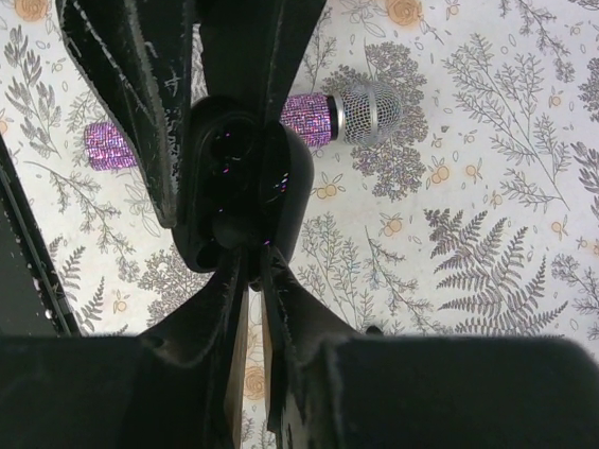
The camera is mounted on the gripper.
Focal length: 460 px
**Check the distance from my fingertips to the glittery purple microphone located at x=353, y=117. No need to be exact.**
213 mm.

